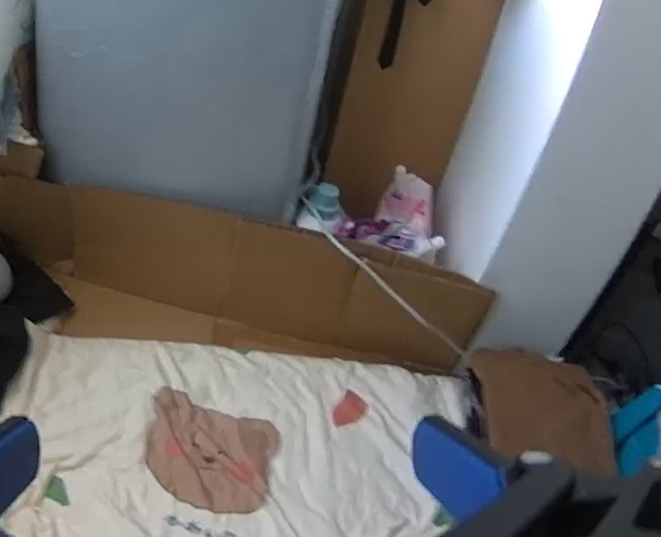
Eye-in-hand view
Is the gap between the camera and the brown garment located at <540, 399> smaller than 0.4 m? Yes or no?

No.

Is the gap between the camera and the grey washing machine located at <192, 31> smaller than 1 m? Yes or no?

Yes.

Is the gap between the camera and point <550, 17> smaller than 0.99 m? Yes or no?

Yes.

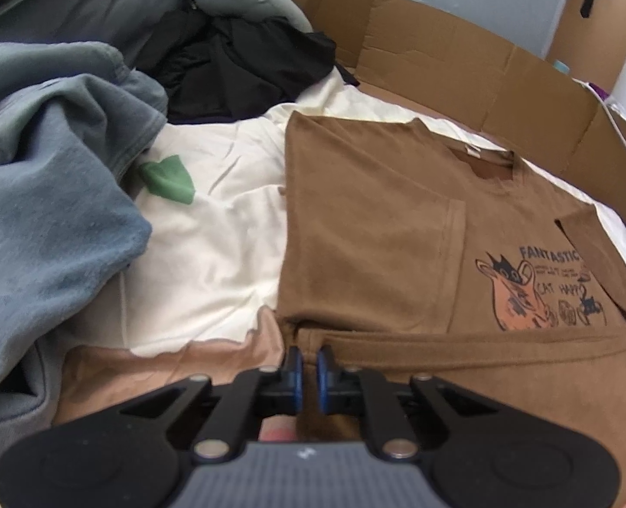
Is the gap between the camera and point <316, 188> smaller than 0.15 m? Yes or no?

No.

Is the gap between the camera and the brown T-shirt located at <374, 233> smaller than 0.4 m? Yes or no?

Yes.

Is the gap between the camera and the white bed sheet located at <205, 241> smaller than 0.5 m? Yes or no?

Yes.

